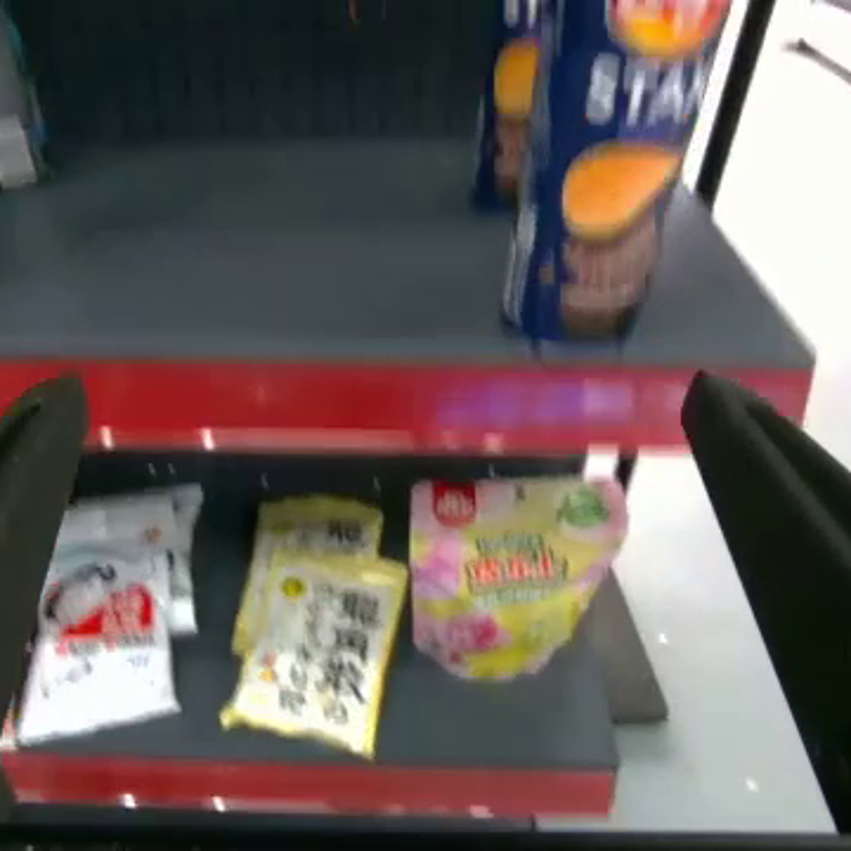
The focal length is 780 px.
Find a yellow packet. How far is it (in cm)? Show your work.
Location: (310, 686)
Edge pixels: (257, 633), (389, 662)
Size in the image = sqrt((389 - 257)**2 + (662 - 633)**2) = 135 px
Physical size ~ 12.2 cm
Distance from the camera = focal length * physical size / size in the image = 780 * 12.2 / 135 = 70.5 cm
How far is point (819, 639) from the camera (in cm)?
9.1
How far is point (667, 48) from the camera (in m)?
0.276
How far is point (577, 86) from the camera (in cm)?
28.8
